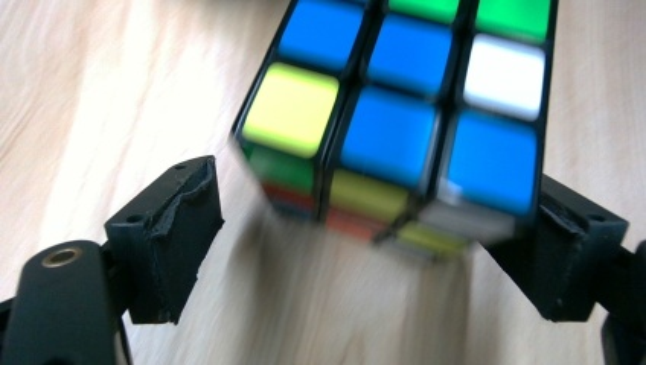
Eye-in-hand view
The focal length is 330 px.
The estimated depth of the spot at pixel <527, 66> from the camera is 6.3 cm.
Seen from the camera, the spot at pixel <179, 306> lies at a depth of 6.8 cm.
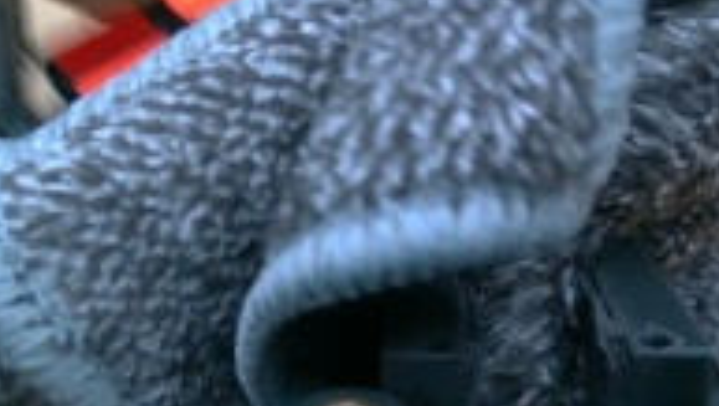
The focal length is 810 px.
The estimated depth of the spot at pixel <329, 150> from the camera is 7.7 cm.
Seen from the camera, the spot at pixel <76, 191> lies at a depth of 8.0 cm.
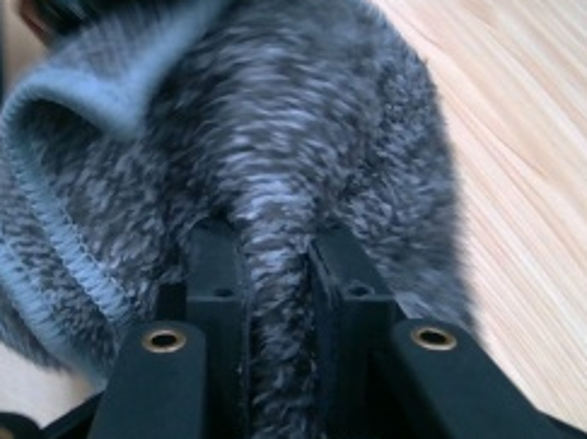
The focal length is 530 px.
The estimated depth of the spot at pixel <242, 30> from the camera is 10.2 cm.
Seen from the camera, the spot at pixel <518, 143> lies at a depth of 33.1 cm.
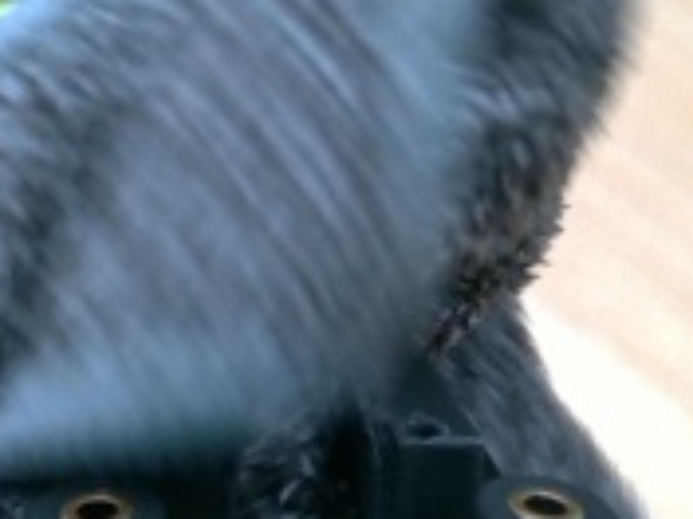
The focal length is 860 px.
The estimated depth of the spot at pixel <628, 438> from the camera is 21.8 cm.
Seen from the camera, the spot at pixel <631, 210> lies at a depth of 28.0 cm.
